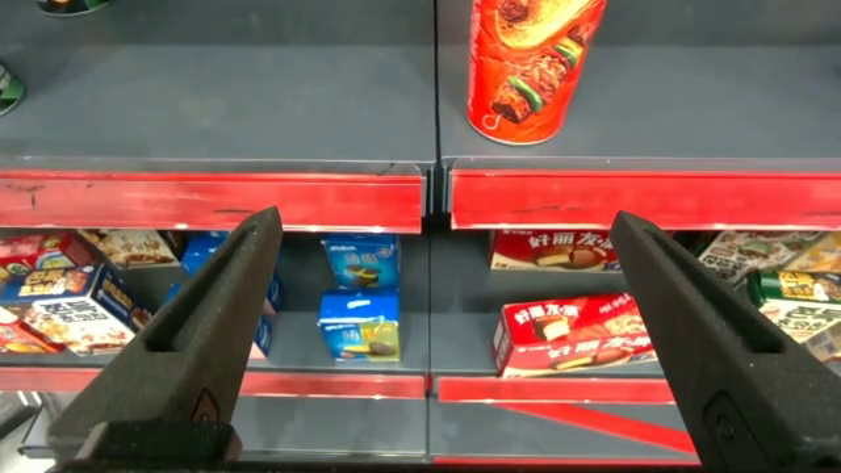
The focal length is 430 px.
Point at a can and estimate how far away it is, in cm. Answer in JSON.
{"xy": [530, 33], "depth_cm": 22.8}
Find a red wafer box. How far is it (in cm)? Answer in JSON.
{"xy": [559, 335], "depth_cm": 53.8}
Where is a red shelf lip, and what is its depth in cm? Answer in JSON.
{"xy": [181, 201], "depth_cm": 29.1}
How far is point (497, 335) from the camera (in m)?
0.600
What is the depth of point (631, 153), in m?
0.277
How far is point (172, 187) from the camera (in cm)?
28.4
